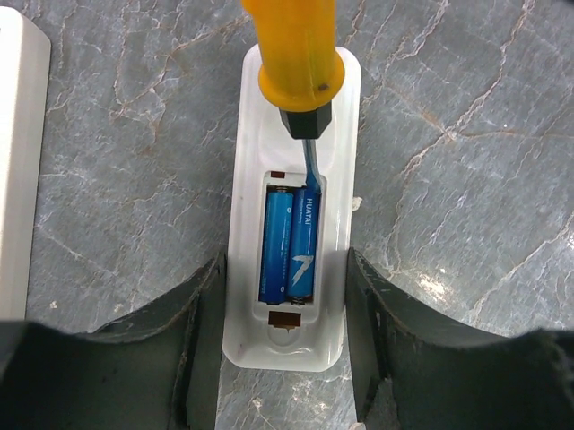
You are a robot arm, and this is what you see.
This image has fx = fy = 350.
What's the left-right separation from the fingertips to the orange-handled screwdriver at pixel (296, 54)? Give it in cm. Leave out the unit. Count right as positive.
0.3
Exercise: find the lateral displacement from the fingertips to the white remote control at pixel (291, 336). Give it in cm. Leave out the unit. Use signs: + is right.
0.2
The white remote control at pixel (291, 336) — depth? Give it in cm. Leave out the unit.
13.5
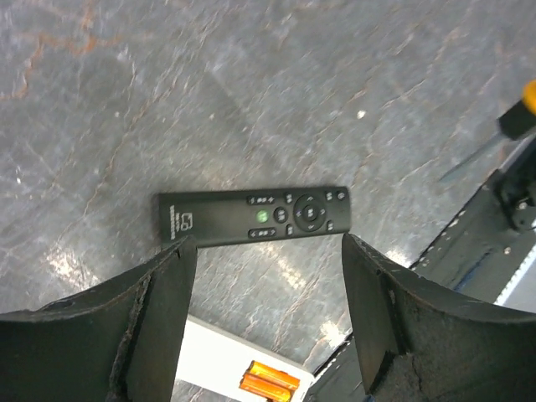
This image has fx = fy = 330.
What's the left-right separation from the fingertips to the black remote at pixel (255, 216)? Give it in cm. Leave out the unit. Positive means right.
-1.0
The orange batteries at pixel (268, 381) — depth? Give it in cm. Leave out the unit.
23.6
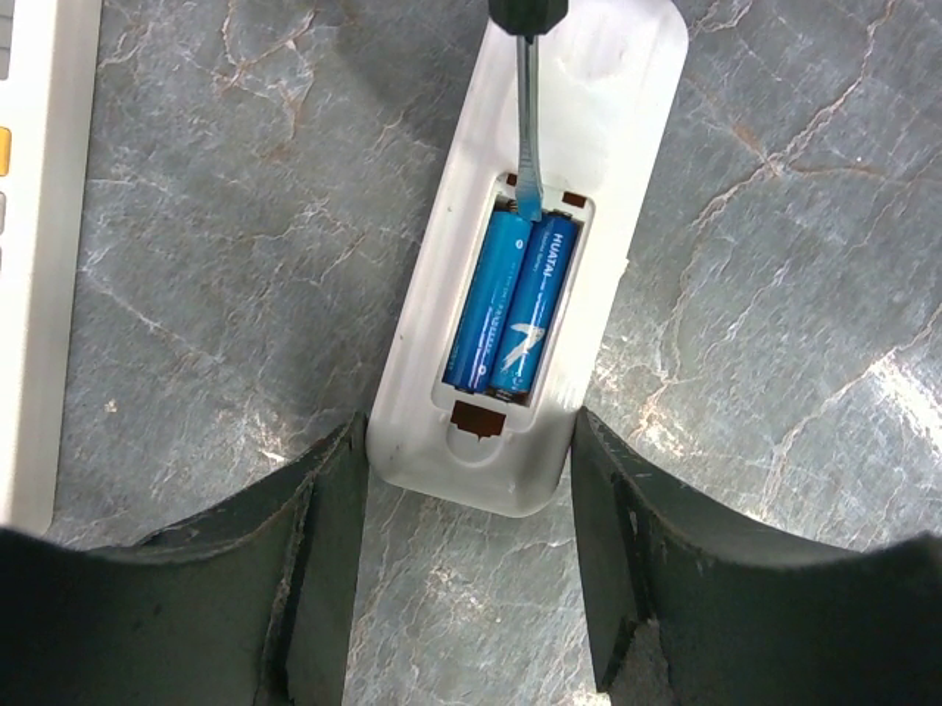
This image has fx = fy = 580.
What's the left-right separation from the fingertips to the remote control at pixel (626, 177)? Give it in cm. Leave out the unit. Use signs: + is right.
3.8
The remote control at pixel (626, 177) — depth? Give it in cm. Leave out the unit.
13.8
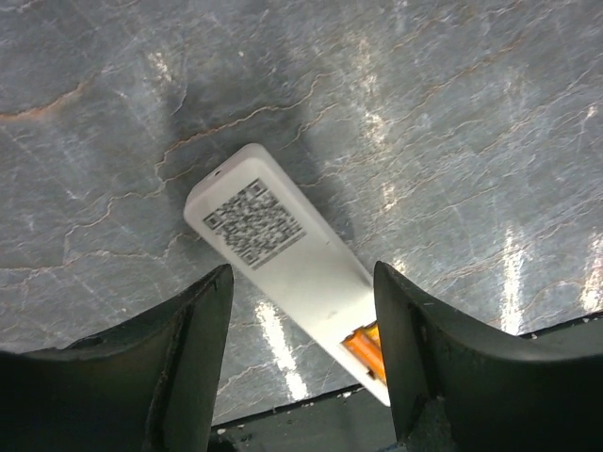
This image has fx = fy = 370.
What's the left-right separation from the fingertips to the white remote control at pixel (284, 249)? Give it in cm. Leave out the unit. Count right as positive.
-0.6
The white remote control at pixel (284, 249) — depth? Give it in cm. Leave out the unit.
13.7
